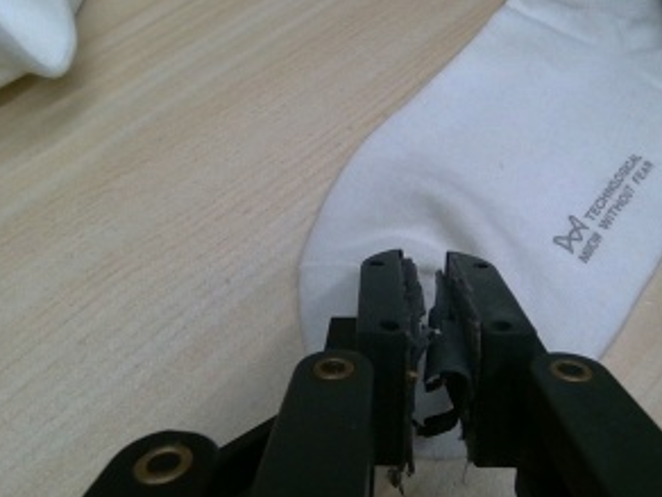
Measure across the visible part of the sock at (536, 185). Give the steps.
Real size ≈ 8.3 cm
Edges: (415, 95), (651, 272)
Size in the image = sqrt((651 - 415)^2 + (272 - 95)^2) = 295 px
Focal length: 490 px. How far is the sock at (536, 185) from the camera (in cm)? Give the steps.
Depth = focal length * real size / size in the image = 490 * 8.3 / 295 = 13.8 cm
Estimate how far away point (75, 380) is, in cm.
10.2
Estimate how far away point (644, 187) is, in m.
0.143
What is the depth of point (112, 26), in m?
0.146
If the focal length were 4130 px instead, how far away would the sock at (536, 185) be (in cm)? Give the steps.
Depth = focal length * real size / size in the image = 4130 * 8.3 / 295 = 116.2 cm
